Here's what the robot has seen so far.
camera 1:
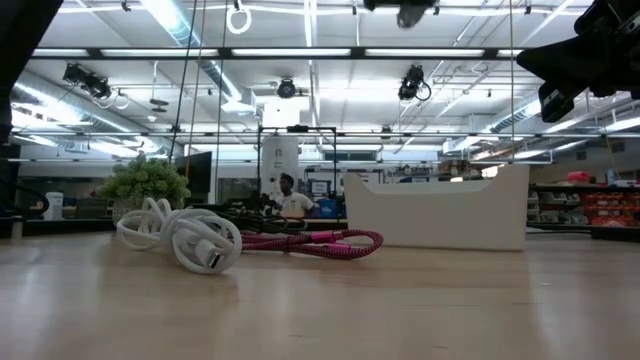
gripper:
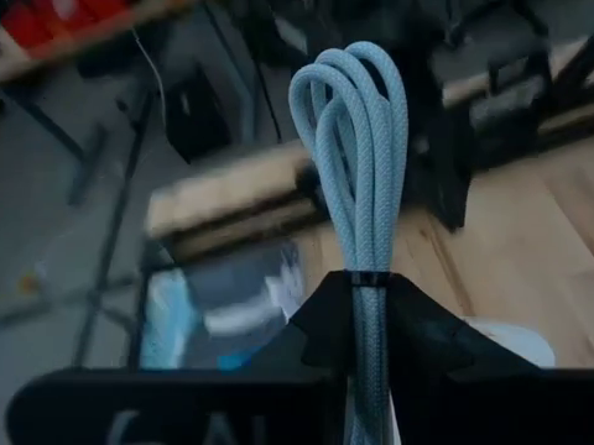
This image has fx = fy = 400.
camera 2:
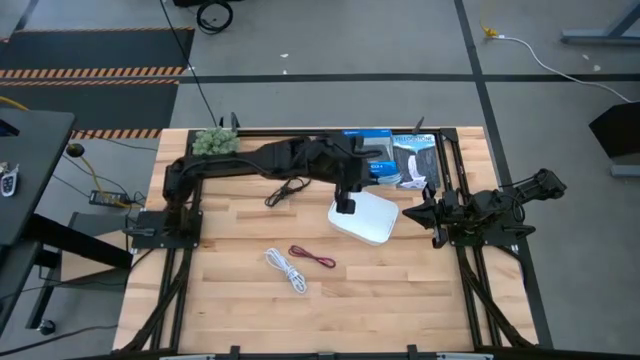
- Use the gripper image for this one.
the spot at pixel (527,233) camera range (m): 0.420
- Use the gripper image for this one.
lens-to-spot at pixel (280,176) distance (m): 0.623
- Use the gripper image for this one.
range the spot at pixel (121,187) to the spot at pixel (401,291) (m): 2.611
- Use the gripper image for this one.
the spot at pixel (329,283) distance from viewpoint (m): 0.096
